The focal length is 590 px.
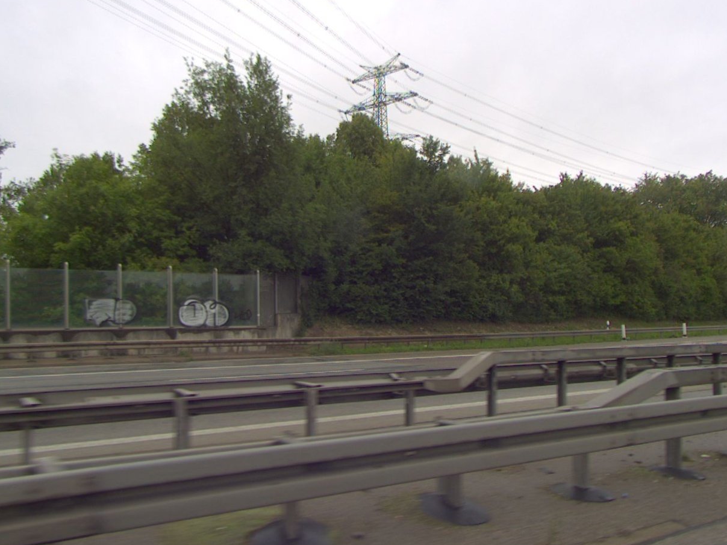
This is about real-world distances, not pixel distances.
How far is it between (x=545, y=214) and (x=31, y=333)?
3699 centimetres

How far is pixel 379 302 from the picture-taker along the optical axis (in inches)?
1346

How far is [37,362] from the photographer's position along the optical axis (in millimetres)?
19444

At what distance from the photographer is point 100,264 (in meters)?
25.9

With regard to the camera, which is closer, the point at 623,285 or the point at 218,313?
the point at 218,313

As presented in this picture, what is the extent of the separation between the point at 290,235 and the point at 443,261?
32.1 feet

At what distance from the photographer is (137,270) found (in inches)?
1018

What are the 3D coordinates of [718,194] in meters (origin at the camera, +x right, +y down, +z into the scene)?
(45.43, -9.47, 80.17)

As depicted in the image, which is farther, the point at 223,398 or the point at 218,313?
the point at 218,313

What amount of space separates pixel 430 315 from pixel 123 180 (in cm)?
1945

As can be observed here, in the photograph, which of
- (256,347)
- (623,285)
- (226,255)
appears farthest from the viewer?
(623,285)

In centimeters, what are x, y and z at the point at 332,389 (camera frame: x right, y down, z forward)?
(-36, 128, 669)

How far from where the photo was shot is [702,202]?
3262 inches

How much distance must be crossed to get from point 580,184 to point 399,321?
25.7 metres

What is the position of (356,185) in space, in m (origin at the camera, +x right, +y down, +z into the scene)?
(-0.48, -4.87, 34.93)

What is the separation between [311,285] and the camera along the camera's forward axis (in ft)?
105

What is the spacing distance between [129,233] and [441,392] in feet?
64.8

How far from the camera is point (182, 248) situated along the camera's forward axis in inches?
1092

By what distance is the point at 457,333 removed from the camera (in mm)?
35492

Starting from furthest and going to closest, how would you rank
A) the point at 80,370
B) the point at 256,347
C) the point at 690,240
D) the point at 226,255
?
the point at 690,240
the point at 226,255
the point at 256,347
the point at 80,370

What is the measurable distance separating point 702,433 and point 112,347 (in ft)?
69.4

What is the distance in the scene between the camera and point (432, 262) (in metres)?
35.6

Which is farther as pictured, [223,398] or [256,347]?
[256,347]
